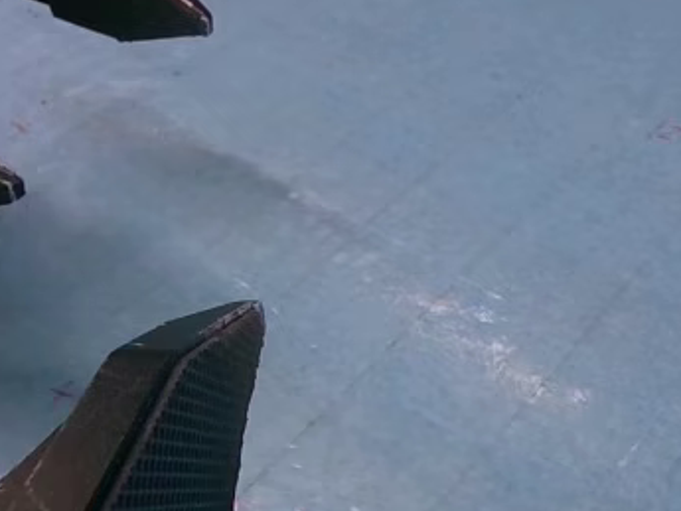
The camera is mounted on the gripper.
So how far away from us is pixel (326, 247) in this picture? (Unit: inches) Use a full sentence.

The depth of pixel (326, 247) is 9.3 in.

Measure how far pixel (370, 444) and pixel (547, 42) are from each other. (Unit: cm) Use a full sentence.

The direct distance between pixel (370, 444) and pixel (547, 42) works out to 17.7 cm.

